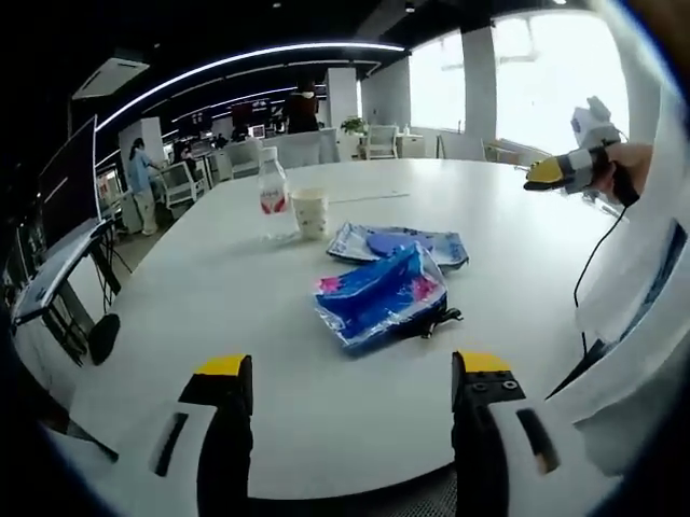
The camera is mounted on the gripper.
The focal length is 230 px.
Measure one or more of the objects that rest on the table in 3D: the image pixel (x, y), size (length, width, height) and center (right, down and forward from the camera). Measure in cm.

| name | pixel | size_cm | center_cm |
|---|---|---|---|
| blue plastic package | [364, 306] | [13.9, 10.6, 5.8] | [3.9, 3.8, 25.0] |

